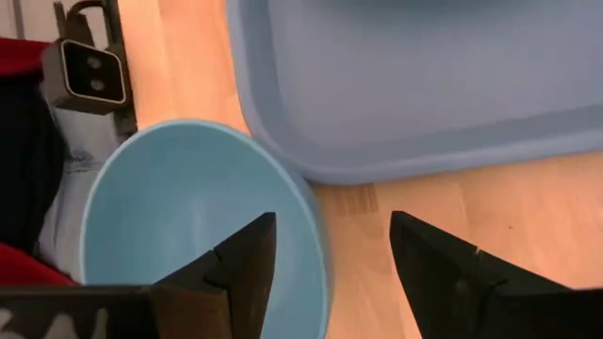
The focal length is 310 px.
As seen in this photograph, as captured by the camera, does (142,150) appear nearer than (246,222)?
Yes

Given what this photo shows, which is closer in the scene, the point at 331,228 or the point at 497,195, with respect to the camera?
the point at 497,195

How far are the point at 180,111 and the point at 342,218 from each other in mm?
151

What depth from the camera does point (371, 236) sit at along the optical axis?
0.184 metres

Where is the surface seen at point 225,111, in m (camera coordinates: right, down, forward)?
(-0.056, -0.043, 0.222)

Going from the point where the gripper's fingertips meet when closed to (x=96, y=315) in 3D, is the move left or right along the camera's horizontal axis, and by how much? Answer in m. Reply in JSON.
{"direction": "left", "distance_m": 0.035}

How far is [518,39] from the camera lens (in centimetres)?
15.3

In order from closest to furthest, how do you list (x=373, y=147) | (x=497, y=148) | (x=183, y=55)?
1. (x=497, y=148)
2. (x=373, y=147)
3. (x=183, y=55)

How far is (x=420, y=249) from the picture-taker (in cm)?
8.3

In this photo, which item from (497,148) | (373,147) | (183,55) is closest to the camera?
(497,148)

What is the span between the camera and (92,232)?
181 mm

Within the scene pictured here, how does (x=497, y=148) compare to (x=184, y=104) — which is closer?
(x=497, y=148)

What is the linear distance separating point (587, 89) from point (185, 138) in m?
0.198

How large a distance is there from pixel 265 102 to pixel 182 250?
0.119m

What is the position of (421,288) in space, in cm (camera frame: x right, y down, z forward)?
(3.3, 3.2, 8.3)

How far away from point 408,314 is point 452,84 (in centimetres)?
13.3

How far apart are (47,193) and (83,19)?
16.49 inches

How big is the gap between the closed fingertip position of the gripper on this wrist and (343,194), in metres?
0.082

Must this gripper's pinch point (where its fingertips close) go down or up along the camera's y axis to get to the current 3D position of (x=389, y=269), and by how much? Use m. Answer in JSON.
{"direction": "down", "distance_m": 0.040}

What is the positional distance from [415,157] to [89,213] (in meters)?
0.186

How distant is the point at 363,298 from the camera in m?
0.186

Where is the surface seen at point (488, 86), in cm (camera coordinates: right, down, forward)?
(9.7, -4.4, 15.8)

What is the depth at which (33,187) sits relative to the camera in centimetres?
51.4

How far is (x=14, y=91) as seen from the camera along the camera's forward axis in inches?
20.80

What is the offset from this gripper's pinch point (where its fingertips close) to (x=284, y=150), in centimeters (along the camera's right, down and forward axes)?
(-2.2, -3.1, 7.0)

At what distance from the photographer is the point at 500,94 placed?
156 mm

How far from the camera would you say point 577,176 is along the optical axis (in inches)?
5.76
